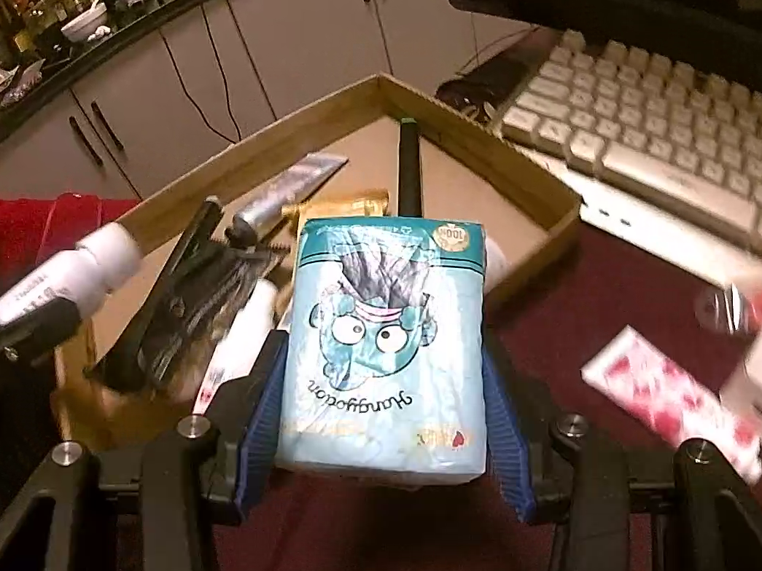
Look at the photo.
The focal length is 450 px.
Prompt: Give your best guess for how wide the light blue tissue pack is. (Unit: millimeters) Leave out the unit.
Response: 49

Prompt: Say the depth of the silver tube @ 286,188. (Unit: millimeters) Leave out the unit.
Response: 294

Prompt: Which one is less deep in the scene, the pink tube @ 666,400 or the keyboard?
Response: pink tube

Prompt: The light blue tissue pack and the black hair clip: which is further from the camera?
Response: black hair clip

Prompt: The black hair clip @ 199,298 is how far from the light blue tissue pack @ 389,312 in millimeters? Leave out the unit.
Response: 152

